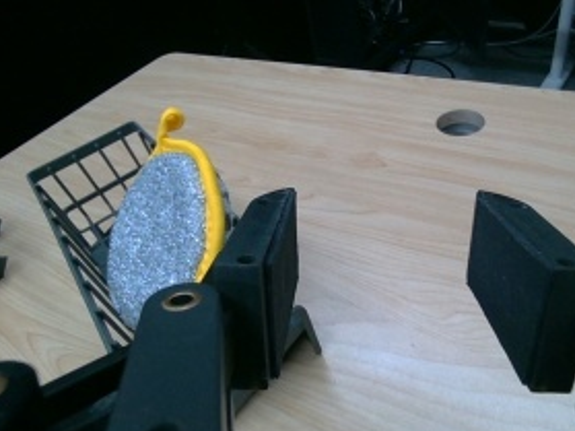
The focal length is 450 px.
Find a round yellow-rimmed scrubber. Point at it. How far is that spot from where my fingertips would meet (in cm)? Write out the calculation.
Where the fingertips would meet: at (382, 244), depth ≈ 11.2 cm
Round yellow-rimmed scrubber: at (176, 217), depth ≈ 24.7 cm
Ahead = object depth - fingertip depth = 24.7 - 11.2 = 13.5 cm
Right of the fingertips ≈ -10.3 cm
Down from the fingertips ≈ -0.5 cm
Total distance = √(ahead² + right² + down²) = √(13.5² + (-10.3)² + (-0.5)²) = 17.0 cm
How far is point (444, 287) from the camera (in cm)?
32.2
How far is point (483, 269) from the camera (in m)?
0.099
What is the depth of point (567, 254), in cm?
7.7
